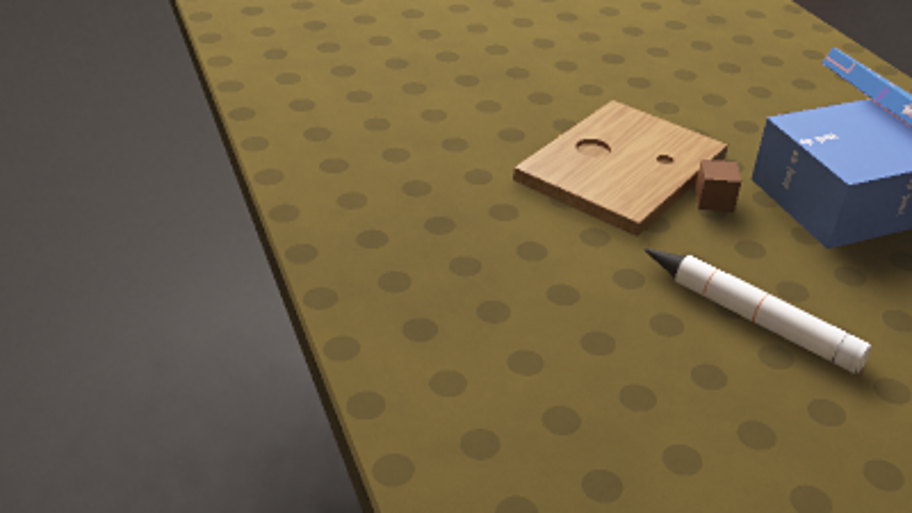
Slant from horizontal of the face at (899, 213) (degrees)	90
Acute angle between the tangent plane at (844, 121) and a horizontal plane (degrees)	0
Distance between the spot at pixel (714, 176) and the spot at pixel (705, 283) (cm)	9
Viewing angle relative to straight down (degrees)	52
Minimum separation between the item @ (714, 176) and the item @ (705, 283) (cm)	7
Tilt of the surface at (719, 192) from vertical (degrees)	1
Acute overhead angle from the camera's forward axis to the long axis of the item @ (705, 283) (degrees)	49
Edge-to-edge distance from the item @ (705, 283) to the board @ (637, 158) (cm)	2
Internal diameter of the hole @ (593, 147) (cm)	2
